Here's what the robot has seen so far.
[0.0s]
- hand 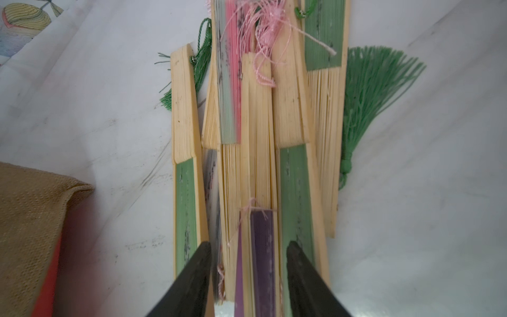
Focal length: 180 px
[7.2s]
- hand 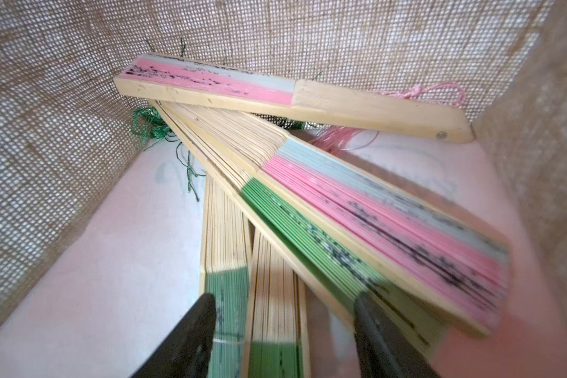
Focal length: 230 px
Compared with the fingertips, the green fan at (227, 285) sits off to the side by 3 centimetres to the left.
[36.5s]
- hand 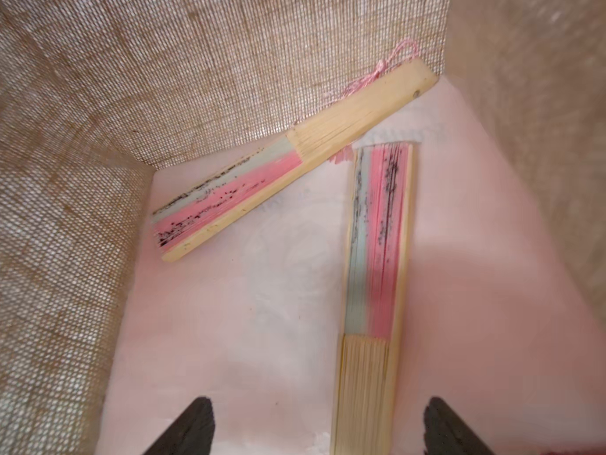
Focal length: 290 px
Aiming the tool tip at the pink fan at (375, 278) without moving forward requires 3 centimetres to the right and 1 centimetre up.
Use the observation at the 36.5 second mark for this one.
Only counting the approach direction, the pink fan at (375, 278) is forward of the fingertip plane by 7 centimetres.
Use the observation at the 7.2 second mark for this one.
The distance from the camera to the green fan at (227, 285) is 11 centimetres.
